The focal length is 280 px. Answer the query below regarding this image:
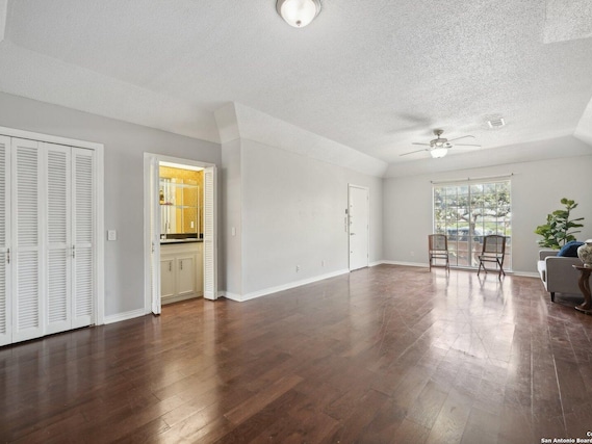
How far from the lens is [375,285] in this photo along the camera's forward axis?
537cm

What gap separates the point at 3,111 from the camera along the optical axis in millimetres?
2853

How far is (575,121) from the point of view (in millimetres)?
4415

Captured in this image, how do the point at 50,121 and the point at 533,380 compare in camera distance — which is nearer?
the point at 533,380

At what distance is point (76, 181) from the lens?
3.28m

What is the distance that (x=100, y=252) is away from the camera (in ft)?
11.2

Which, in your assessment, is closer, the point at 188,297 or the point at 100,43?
the point at 100,43

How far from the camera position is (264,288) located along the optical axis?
473cm

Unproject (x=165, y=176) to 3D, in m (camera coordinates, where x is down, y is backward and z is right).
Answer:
(-0.82, -5.05, -2.32)

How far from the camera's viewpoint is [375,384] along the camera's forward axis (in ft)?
6.91

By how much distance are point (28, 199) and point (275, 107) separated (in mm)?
3002

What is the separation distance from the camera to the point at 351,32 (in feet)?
7.66

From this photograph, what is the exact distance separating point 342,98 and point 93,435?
153 inches

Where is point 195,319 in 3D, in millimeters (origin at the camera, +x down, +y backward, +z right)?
(1248, -3603, -1284)

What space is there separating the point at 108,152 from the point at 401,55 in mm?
3498

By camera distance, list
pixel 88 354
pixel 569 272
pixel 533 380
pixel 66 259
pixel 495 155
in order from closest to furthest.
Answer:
pixel 533 380, pixel 88 354, pixel 66 259, pixel 569 272, pixel 495 155

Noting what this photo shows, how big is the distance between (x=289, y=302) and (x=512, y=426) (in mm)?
2994

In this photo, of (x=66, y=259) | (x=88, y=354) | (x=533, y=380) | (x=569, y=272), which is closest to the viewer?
(x=533, y=380)

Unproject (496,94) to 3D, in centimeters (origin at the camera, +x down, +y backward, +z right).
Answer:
(-157, -345, 247)

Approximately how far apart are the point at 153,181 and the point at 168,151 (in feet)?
1.79

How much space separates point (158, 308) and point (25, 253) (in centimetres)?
154

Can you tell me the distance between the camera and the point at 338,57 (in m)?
2.70
